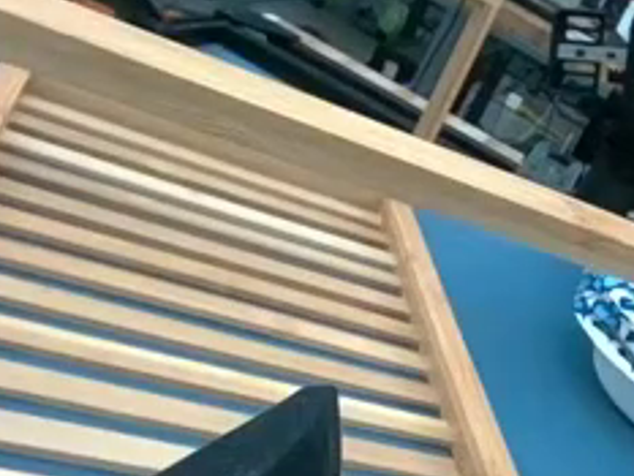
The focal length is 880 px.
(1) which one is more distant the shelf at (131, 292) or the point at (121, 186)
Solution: The more distant is the point at (121, 186).
